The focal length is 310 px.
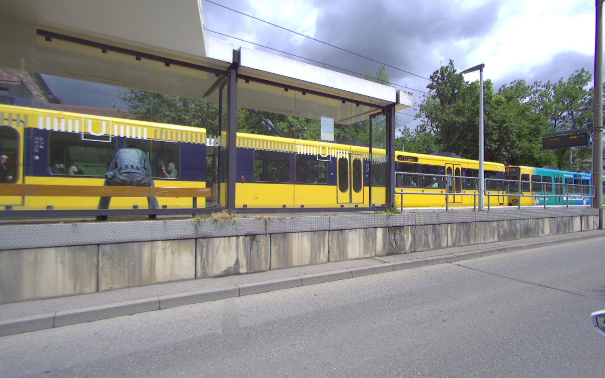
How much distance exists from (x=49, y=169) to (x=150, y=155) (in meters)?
6.24

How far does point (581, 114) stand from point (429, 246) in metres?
44.9

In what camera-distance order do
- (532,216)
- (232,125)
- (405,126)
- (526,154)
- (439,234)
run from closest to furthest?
(232,125) → (439,234) → (532,216) → (405,126) → (526,154)

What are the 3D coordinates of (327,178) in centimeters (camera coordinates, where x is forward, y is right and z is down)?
(1259, 91, -50)

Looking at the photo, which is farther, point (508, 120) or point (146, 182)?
point (508, 120)

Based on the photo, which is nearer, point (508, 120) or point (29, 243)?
point (29, 243)

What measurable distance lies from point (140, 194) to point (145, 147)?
0.65 m

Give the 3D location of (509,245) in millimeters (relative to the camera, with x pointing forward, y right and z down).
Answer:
(8151, 5384, 1375)

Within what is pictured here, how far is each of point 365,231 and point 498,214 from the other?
16.7 ft

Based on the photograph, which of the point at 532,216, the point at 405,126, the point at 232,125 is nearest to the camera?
the point at 232,125

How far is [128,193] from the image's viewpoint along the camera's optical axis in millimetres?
4274

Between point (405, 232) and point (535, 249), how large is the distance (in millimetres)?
3892

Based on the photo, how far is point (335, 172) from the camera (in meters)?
12.8

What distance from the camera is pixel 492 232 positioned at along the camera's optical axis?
29.2 ft

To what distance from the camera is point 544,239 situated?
928 cm

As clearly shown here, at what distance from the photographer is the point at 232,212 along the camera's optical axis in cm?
517

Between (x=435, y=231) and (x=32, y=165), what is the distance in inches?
398

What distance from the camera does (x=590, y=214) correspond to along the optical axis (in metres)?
12.8

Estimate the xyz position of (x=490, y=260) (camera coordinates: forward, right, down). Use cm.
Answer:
(666, 398, 143)

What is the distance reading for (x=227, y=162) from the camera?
191 inches

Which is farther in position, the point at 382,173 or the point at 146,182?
the point at 382,173

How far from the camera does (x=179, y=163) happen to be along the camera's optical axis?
9.57 meters

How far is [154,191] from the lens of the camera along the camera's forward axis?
14.6ft
